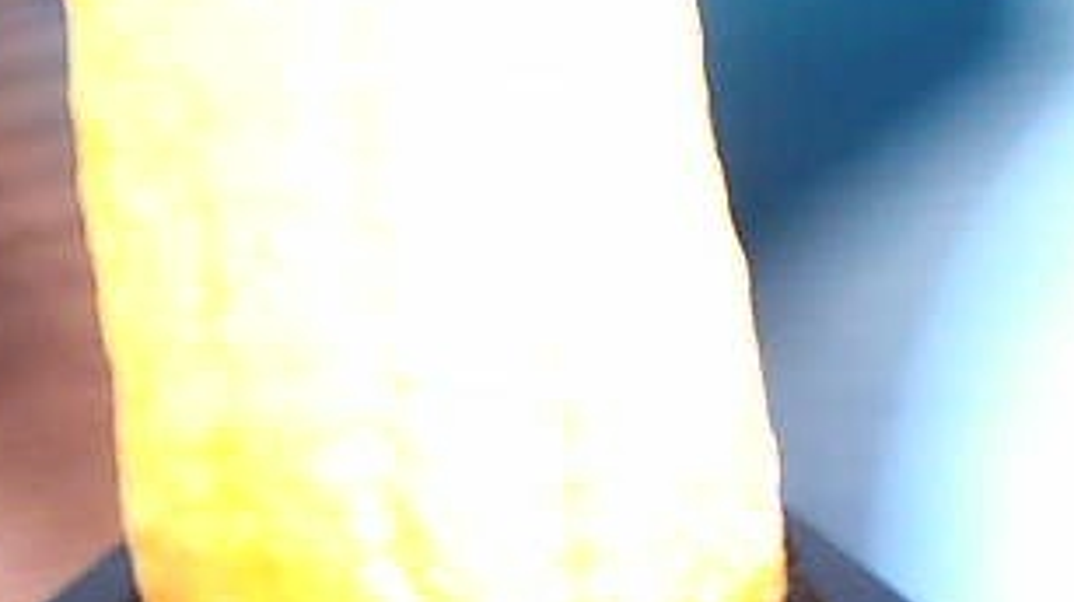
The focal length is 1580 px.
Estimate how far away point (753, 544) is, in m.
0.097
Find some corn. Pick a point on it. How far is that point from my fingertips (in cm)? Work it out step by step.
Where the fingertips would meet: at (490, 558), depth ≈ 12.3 cm
Corn: at (425, 386), depth ≈ 8.7 cm
Ahead = object depth - fingertip depth = 8.7 - 12.3 = -3.6 cm
Right of the fingertips ≈ -0.4 cm
Down from the fingertips ≈ -1.8 cm
Distance = sqrt(ahead^2 + right^2 + down^2) = sqrt((-3.6)^2 + (-0.4)^2 + (-1.8)^2) = 4.0 cm
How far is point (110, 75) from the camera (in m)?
0.094
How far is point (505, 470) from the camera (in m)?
0.087
